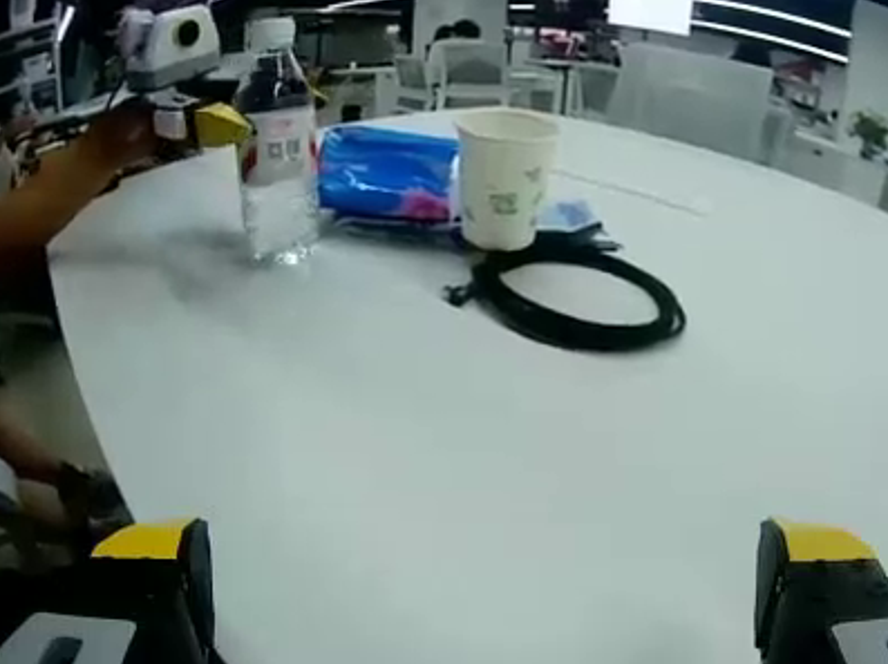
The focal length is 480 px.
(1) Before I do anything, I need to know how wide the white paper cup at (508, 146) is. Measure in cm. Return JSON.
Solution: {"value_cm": 5.9}
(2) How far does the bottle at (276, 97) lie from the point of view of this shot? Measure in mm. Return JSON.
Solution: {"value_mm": 277}
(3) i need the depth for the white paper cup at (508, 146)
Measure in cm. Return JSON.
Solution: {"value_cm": 27.6}
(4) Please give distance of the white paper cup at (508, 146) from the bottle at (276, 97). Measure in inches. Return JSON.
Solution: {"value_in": 6.3}
